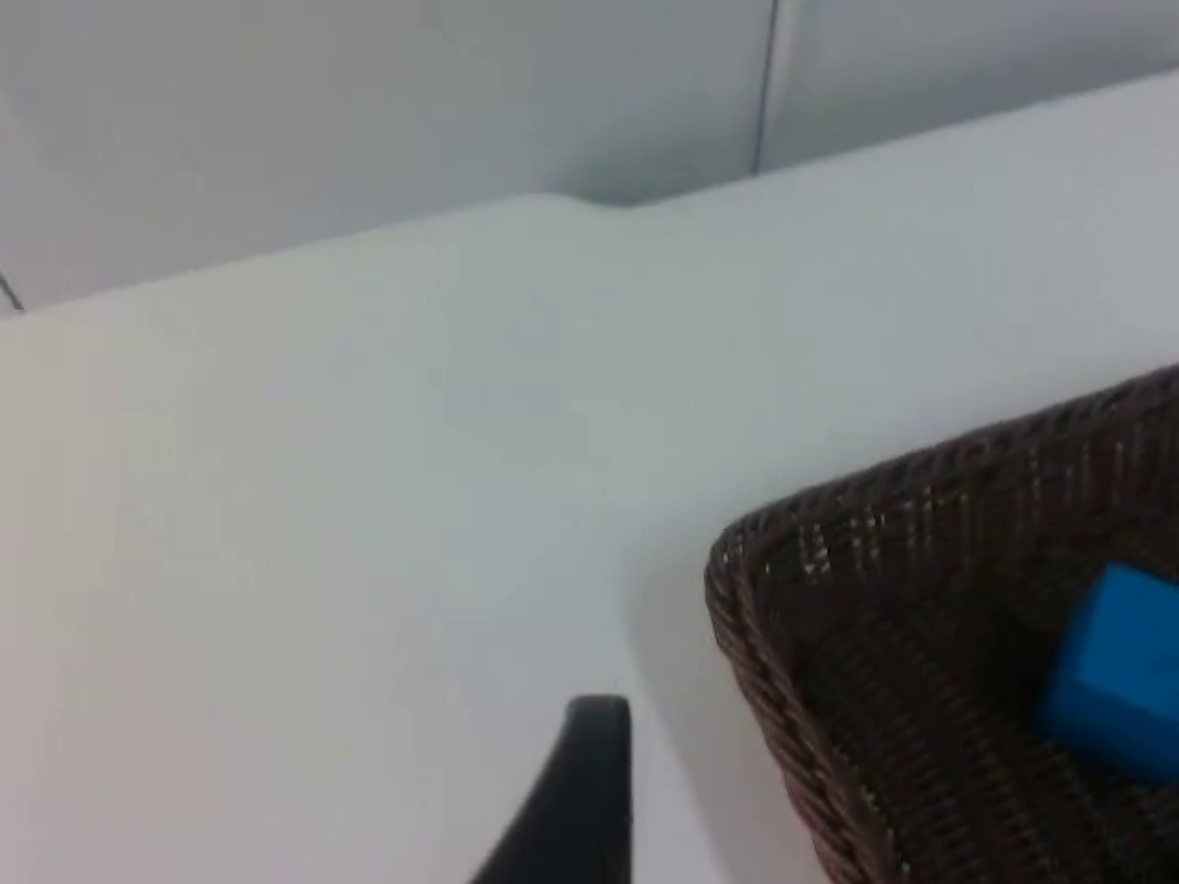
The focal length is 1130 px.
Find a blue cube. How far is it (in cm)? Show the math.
Location: (1115, 673)
Endpoints: (1108, 566), (1108, 765)
Apparent size = 765 − 566 = 199 px
Physical size ≈ 7.2 cm
Depth = focal length × physical size / apparent size = 1130 × 7.2 / 199 = 40.9 cm
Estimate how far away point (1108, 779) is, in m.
0.413
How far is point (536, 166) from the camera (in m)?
0.597
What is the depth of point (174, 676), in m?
0.461
